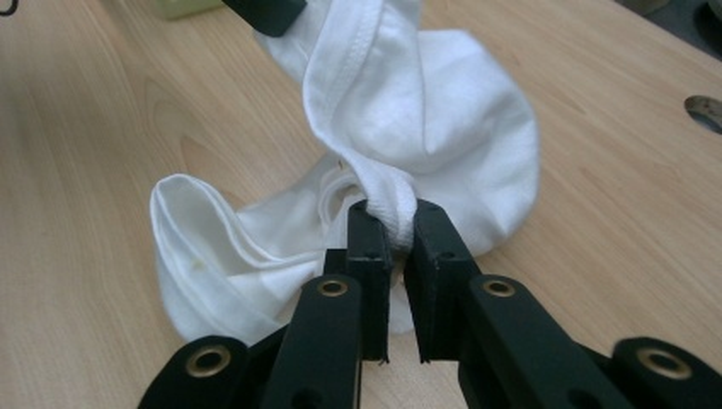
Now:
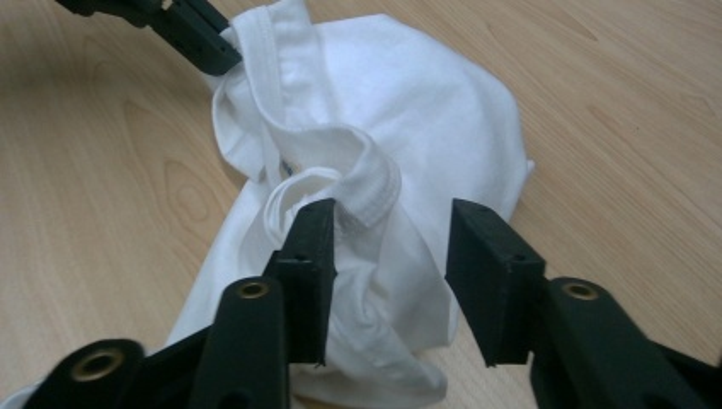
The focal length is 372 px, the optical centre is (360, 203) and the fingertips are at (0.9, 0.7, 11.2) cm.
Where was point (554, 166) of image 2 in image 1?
[554, 216]
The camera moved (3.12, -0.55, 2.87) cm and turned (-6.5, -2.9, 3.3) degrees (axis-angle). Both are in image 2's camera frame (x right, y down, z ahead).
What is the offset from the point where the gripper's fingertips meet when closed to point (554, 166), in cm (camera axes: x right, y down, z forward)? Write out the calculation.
In image 1: (554, 216)
Lens distortion: small
With the camera's turn undone = (554, 216) rotated by (6.5, 2.9, -3.3) degrees = (579, 161)
Parallax in x = 579 - 554 = 25 px
Pixels from centre = 579 - 360 = 219 px
Depth = (focal length * move right - pixels from centre * move ahead) / parallax = (372 * 3.12 - 219 * 2.87) / 25 = (1160.64 - 628.53) / 25 = 532.11 / 25 = 21.3 cm
Right of the camera: about 11.3 cm
Down from the camera: about -2.2 cm
Offset = (right, down, depth) - fingertips = (11.3, -2.2, 21.3) - (0.9, 0.7, 11.2) = (10.4, -2.9, 10.1) cm
Between the fingers? no
